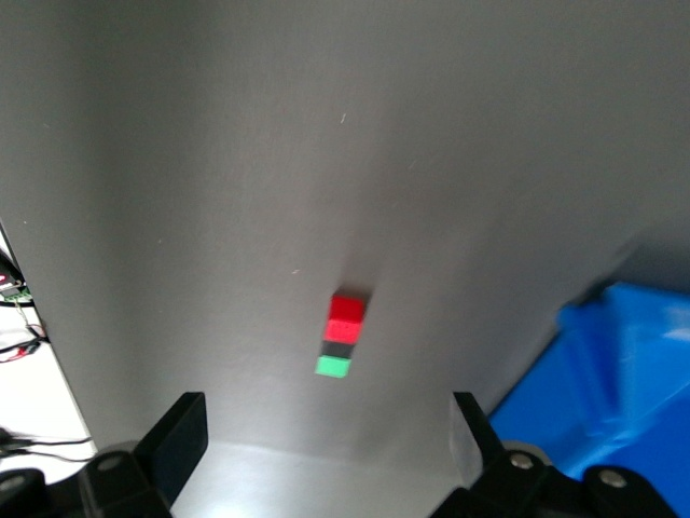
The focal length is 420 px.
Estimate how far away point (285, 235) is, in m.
0.409
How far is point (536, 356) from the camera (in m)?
0.525
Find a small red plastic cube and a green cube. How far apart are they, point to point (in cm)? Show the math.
Small red plastic cube: pixel (346, 315), depth ≈ 45.0 cm
Green cube: pixel (329, 366), depth ≈ 51.5 cm
Offset in the image plane ≈ 7.4 cm
Depth offset = 51.5 − 45.0 = 6.5 cm
Total distance = √(offset in the image plane² + depth offset²) = √(7.4² + 6.5²) = 9.8 cm
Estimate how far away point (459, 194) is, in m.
0.368
